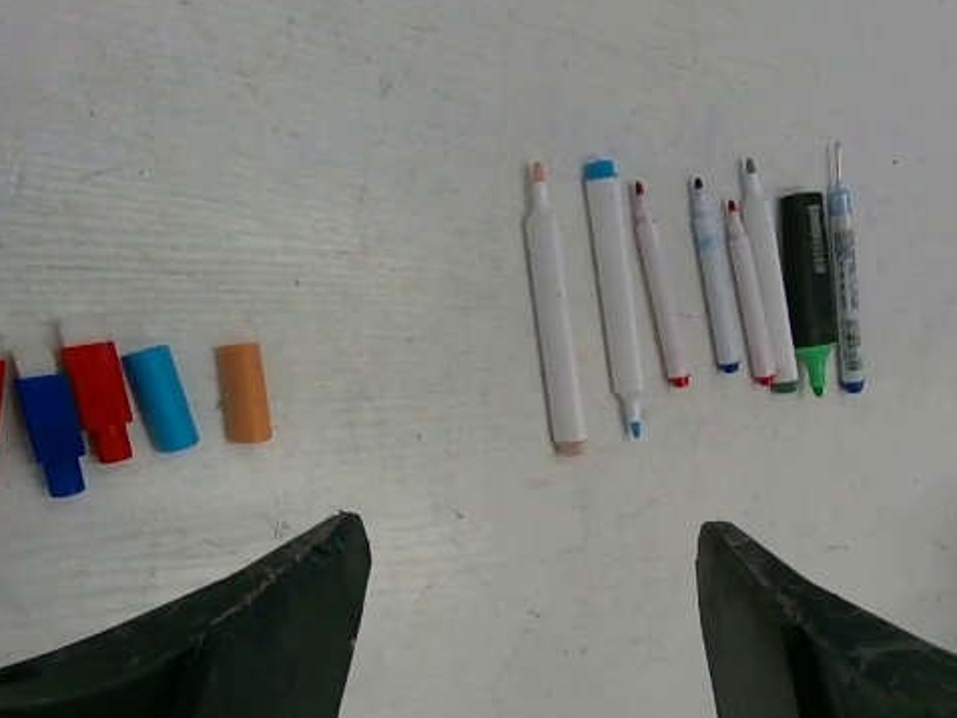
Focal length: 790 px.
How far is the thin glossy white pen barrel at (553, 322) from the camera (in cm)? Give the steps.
True span ≈ 11.0 cm
Edge pixels: (533, 167), (571, 454)
Span in the image = √((571 − 533)² + (454 − 167)²) = 290 px
Distance = focal length × true span ÷ span in the image = 790 × 11.0 ÷ 290 = 30.0 cm
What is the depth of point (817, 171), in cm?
39.1
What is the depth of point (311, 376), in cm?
25.9
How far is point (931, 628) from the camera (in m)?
0.509
